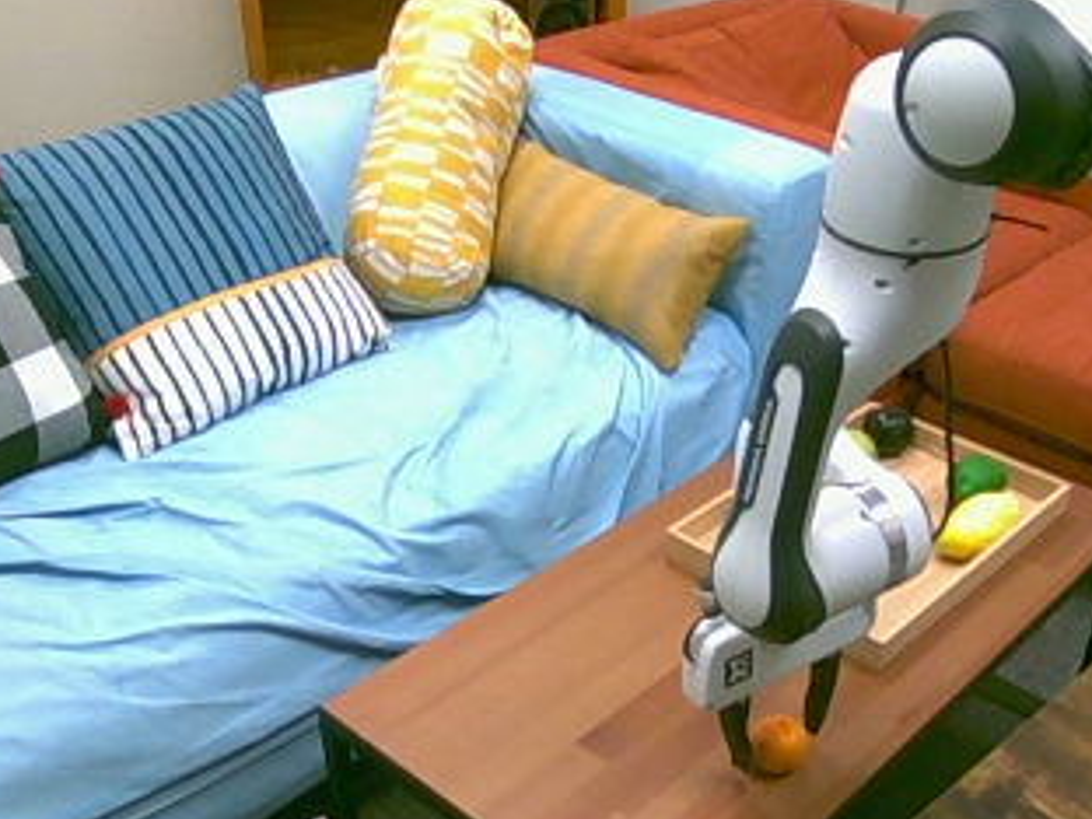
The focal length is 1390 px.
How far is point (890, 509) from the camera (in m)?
1.038
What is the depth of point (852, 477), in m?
1.056
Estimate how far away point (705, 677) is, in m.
1.153
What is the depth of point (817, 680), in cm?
126.2
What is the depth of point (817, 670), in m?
1.256
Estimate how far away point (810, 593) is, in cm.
98.5
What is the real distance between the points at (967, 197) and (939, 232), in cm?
2.7
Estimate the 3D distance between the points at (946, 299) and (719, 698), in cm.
41.0
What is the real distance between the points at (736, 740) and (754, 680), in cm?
6.9
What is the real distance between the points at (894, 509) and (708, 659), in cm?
20.8
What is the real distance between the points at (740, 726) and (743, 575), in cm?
24.4
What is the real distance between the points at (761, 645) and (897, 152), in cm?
45.9
